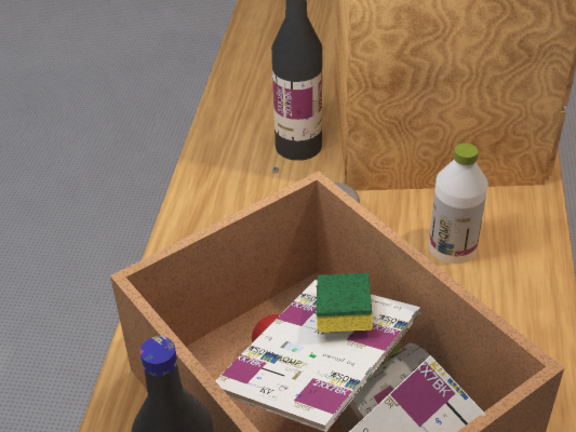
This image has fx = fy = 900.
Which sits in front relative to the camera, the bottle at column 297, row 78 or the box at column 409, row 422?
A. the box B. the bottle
A
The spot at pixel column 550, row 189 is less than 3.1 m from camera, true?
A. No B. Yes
B
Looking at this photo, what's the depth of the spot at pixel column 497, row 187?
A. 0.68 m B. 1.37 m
B
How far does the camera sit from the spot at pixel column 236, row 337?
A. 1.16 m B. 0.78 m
A
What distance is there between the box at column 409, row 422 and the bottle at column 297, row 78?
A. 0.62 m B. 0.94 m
A
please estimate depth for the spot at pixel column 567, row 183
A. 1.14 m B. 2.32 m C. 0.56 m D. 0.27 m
B
